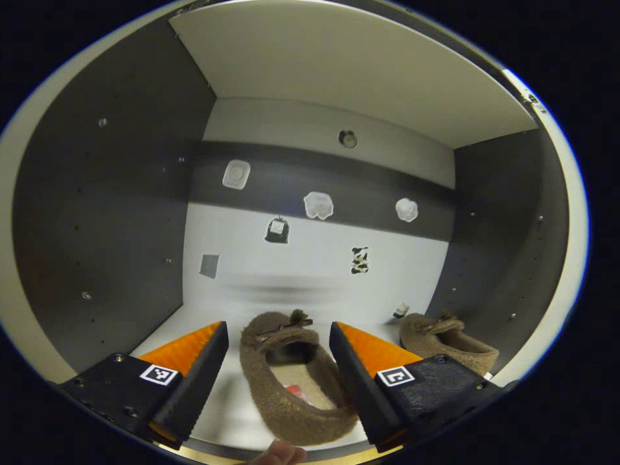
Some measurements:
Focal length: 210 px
Need depth of the surface at (355, 324) from the camera.
A: 13.4 inches
B: 26.4 inches
C: 9.6 inches
D: 18.8 inches
A
what is distance between the surface at (415, 250) and the surface at (167, 355)
A: 27.0 inches
B: 14.8 inches
B
Is the surface at (329, 244) more remote from the camera than the surface at (205, 356)?
A: No
B: Yes
B
Camera-to-surface at (419, 349) range?
A: 8.5 inches
B: 15.7 inches
C: 29.0 inches
D: 53.6 inches
A
